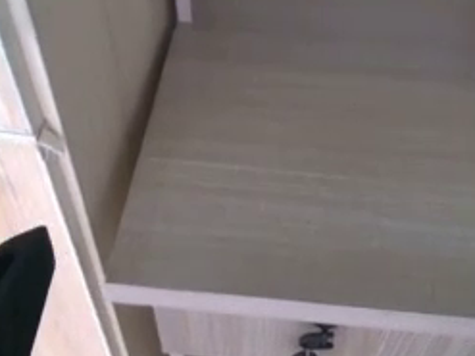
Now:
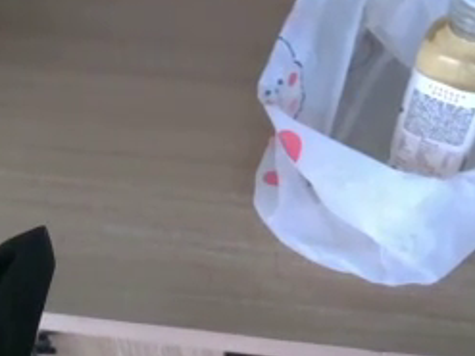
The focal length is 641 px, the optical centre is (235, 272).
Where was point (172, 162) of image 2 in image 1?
[427, 159]
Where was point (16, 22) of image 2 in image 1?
[229, 21]
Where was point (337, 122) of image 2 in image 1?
out of view
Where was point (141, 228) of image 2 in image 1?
[418, 223]
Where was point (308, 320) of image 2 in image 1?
out of view
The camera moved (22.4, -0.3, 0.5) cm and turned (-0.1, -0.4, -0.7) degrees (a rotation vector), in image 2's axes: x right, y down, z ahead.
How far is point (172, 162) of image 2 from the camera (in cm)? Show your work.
Match in image 1: (427, 159)
Lens distortion: small
With the camera's turn undone = (427, 159) rotated by (0.1, 0.4, 0.7) degrees = (433, 160)
Parallax in x = 433 − 172 = 261 px
Pixels from centre = 433 − 235 = 198 px
Depth = (focal length × move right − pixels from centre × move ahead) / parallax = (641 × 22.4 − 198 × 0.5) / 261 = (14358.4 − 99) / 261 = 14259.4 / 261 = 54.6 cm
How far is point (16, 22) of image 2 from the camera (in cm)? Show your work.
Match in image 1: (229, 21)
Lens distortion: small
With the camera's turn undone = (229, 21) rotated by (0.1, 0.4, 0.7) degrees = (237, 20)
Parallax in x = 237 − 16 = 221 px
Pixels from centre = 237 − 235 = 2 px
Depth = (focal length × move right − pixels from centre × move ahead) / parallax = (641 × 22.4 − 2 × 0.5) / 221 = (14358.4 − 1) / 221 = 14357.4 / 221 = 65.0 cm
